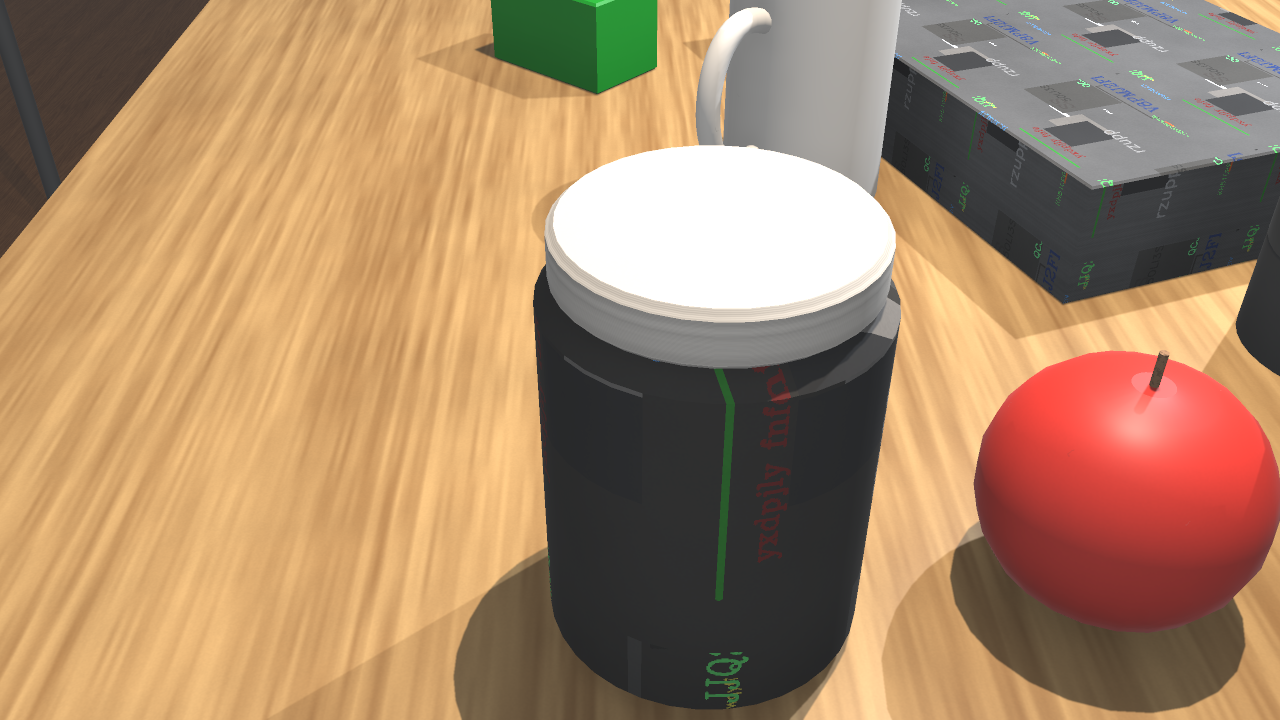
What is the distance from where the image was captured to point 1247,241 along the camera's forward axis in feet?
1.602

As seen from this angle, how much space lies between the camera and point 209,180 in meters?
0.554

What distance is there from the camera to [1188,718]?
30.8 centimetres

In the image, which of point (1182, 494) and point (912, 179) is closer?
point (1182, 494)

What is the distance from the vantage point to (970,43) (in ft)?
1.829

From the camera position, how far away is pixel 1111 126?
482 millimetres

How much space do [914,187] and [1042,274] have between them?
93 mm

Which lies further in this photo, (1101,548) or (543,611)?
(543,611)

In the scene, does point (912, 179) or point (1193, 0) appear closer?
point (912, 179)

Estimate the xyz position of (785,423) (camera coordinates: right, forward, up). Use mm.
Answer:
(31, 250, -13)

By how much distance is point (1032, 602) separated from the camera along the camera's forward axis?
341mm

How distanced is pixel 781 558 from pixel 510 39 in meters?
0.460

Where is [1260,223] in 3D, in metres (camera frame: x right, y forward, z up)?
(0.255, 0.485, 0.056)

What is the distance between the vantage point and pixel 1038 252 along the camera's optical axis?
476mm

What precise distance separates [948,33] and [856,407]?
0.364 meters

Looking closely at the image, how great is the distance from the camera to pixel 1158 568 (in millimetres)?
292

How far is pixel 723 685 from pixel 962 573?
93mm
